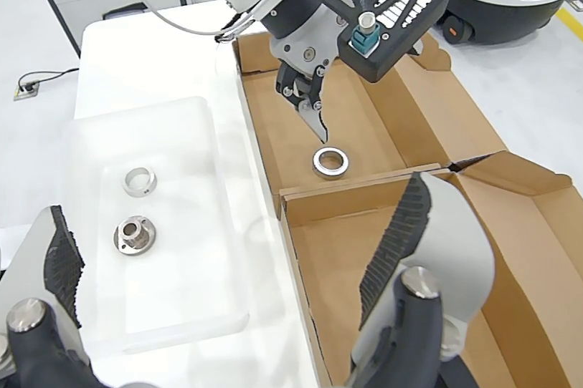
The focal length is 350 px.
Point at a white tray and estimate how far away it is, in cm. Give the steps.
Pixel: (185, 291)
Opposite edges: (131, 109), (171, 345)
Span in pixels = sqrt((171 - 131)**2 + (345 - 109)**2) = 239 px
True span ~ 30.7 cm
Depth = focal length * true span / span in pixels = 350 * 30.7 / 239 = 45.0 cm
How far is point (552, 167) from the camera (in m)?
1.25
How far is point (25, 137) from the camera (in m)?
1.49
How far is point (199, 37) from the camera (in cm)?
68.7
